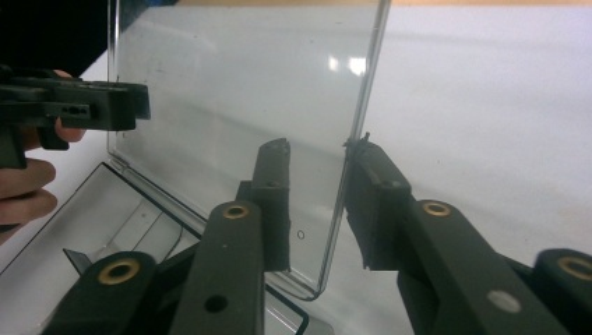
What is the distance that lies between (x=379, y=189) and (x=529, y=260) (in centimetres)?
9.3

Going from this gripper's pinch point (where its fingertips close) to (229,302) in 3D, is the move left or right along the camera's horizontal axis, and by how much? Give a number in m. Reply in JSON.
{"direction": "left", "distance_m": 0.019}

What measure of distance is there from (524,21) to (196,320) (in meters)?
0.240

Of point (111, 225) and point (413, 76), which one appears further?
point (111, 225)

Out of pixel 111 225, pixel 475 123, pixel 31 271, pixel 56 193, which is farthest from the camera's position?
pixel 56 193

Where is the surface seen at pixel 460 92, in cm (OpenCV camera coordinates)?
(9.7, -4.4, 17.8)

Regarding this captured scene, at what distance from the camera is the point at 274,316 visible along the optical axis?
14.9 cm

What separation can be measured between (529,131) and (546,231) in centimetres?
5.2

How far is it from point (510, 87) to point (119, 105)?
221mm

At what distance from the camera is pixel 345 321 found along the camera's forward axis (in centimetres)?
13.7

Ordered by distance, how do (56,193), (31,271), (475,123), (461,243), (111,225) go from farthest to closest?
(56,193), (111,225), (31,271), (475,123), (461,243)

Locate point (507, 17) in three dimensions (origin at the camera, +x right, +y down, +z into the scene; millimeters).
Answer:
(136, -96, 193)

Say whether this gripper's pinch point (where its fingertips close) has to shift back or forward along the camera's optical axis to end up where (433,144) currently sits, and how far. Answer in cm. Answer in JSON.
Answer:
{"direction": "forward", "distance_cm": 5.4}

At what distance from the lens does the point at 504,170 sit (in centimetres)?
14.5

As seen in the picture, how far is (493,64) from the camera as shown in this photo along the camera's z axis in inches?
7.04

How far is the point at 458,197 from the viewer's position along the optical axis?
0.482 feet

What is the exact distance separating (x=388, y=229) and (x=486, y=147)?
4.28 inches

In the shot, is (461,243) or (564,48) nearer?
(461,243)

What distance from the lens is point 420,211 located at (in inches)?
2.86

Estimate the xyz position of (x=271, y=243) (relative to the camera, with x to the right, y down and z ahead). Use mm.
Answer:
(-6, 20, 79)

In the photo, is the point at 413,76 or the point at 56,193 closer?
the point at 413,76

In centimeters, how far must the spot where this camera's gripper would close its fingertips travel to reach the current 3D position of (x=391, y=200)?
3.9

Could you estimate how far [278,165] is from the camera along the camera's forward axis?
0.298 ft

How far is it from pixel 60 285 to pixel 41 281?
14 mm

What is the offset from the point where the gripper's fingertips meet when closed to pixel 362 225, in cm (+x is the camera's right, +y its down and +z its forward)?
(1.0, 1.0, -2.5)

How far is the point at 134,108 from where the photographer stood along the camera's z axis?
0.610ft

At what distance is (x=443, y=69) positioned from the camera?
0.629ft
